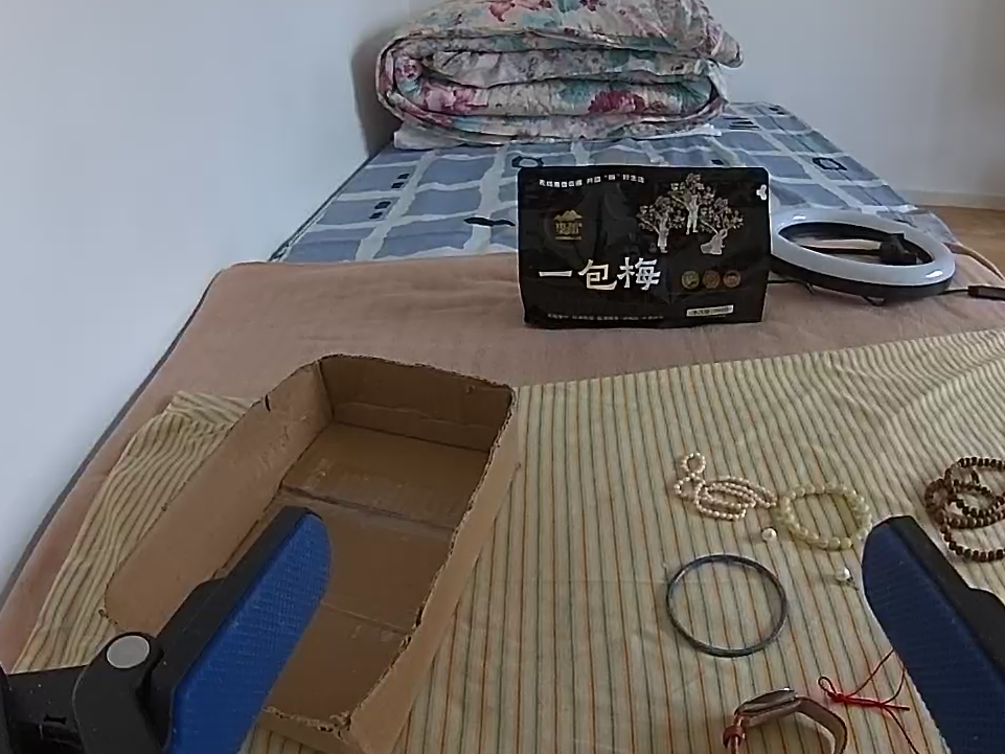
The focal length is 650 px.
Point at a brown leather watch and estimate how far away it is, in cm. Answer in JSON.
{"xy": [780, 747], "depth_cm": 26.1}
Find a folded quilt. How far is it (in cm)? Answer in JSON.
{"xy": [556, 60], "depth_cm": 122.0}
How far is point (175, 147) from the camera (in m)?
0.591
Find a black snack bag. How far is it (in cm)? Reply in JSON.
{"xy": [642, 247], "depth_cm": 59.2}
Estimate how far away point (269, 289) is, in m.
0.680
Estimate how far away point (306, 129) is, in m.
0.959
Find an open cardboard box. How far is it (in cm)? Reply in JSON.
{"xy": [338, 510], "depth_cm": 39.4}
